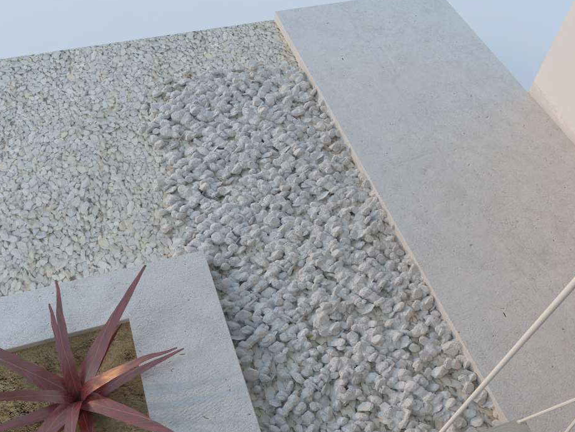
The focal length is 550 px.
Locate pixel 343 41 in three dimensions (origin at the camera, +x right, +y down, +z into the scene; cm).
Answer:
(32, -98, 324)

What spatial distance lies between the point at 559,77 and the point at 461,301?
137 centimetres

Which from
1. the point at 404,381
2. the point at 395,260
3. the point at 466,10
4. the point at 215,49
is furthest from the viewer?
the point at 466,10

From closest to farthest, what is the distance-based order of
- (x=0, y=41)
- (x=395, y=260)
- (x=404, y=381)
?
(x=404, y=381), (x=395, y=260), (x=0, y=41)

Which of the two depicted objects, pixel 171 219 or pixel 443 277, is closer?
pixel 443 277

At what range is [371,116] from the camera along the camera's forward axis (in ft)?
9.31

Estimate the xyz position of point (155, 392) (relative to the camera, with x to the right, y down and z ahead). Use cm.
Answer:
(-44, 59, 179)

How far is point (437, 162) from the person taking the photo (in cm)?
265

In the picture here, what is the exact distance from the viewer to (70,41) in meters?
4.27

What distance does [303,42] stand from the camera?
10.5ft

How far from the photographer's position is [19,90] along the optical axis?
2895 mm

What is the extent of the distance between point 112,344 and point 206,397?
1.34 ft

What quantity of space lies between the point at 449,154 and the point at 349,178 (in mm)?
505

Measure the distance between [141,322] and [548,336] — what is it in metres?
1.53

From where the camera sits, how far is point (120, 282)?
80.9 inches

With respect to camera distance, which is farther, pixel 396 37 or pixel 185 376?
pixel 396 37

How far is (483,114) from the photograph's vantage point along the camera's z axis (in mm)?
2898

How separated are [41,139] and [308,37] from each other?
61.0 inches

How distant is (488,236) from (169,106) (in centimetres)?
165

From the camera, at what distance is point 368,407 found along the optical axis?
1.88 metres

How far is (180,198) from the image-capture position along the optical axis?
8.08 feet

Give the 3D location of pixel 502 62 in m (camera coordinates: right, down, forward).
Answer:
(1.66, -1.18, 4.42)

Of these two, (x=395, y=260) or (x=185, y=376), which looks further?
(x=395, y=260)
